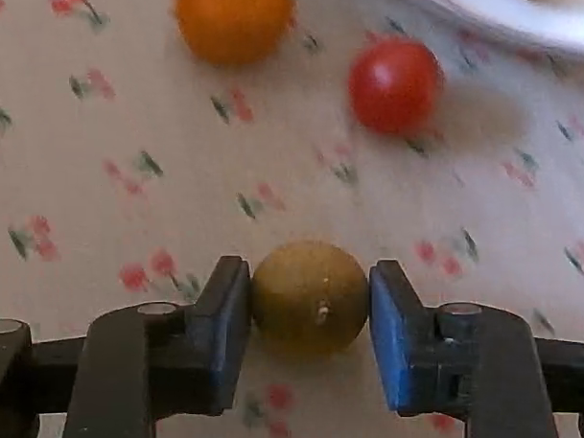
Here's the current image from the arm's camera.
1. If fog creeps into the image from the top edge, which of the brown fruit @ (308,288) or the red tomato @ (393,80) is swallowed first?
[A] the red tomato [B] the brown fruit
A
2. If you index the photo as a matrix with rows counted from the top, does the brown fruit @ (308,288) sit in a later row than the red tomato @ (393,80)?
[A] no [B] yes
B
